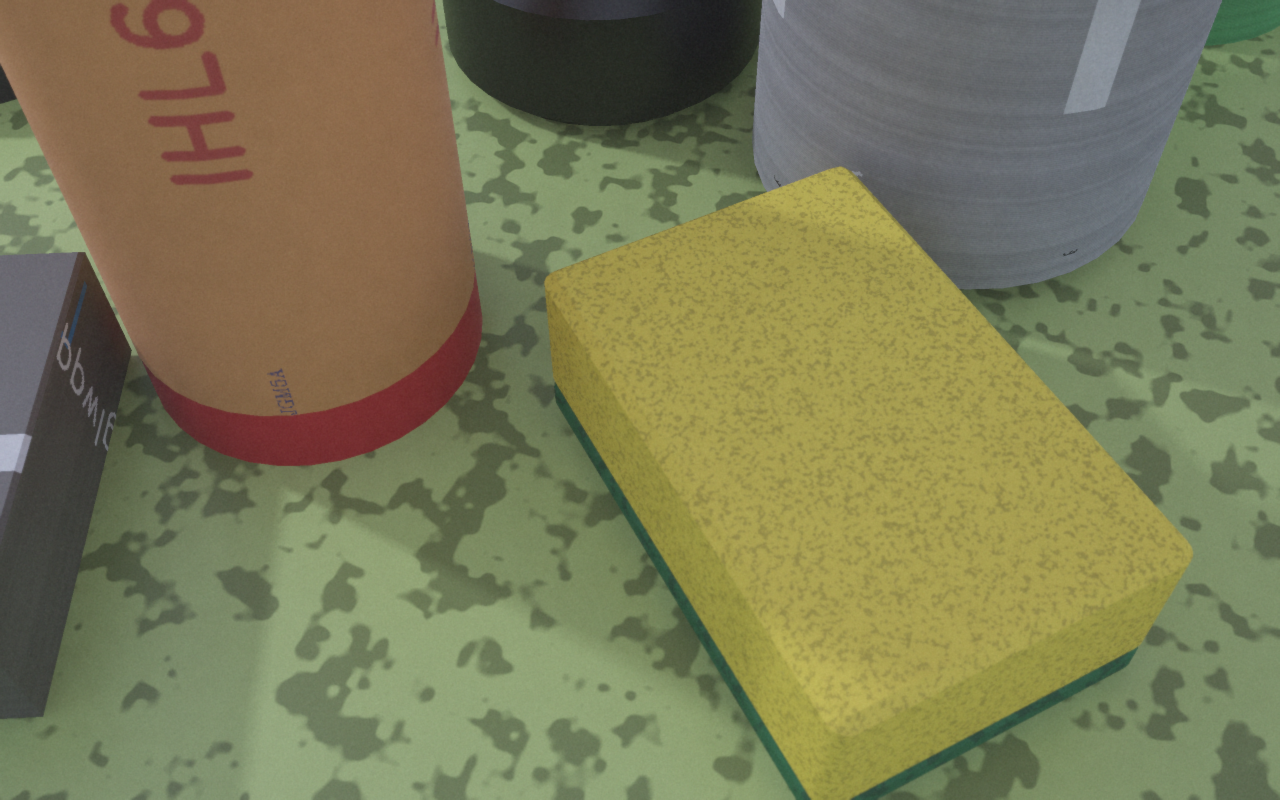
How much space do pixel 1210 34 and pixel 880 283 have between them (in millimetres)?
147

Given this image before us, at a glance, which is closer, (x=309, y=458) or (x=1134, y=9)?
(x=1134, y=9)

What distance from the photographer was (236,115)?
17.9cm

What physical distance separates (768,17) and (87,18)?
0.128 metres

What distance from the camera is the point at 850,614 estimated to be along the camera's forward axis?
0.182 metres

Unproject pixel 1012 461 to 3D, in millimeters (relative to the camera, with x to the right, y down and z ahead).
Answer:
(55, 9, 198)

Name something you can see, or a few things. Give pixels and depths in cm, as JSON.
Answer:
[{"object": "sponge", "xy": [852, 484], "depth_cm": 19.5}]

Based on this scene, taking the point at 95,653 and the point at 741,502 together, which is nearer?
the point at 741,502

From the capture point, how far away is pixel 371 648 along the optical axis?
21.8 cm

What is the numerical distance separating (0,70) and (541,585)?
7.11 inches

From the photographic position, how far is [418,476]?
0.784 ft

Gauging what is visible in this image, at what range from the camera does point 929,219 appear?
24.6cm

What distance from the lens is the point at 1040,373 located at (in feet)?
0.829

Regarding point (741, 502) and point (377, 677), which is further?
point (377, 677)

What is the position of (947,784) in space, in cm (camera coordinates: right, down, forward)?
(4.7, 5.9, 20.3)

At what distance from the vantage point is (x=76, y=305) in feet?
0.757

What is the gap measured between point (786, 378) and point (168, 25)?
0.333 ft

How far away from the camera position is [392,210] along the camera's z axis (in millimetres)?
207
